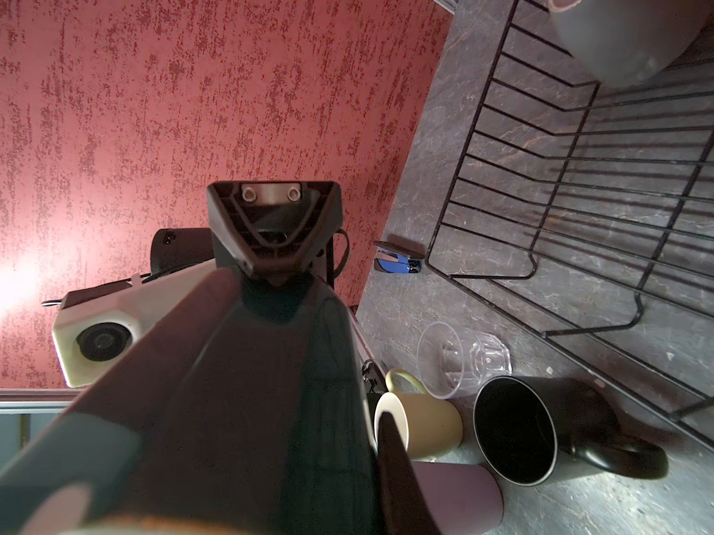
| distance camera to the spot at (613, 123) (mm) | 308 |
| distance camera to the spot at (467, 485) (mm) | 346 |
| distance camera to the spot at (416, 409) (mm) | 401 |
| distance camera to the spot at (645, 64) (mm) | 257 |
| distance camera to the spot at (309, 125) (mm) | 650 |
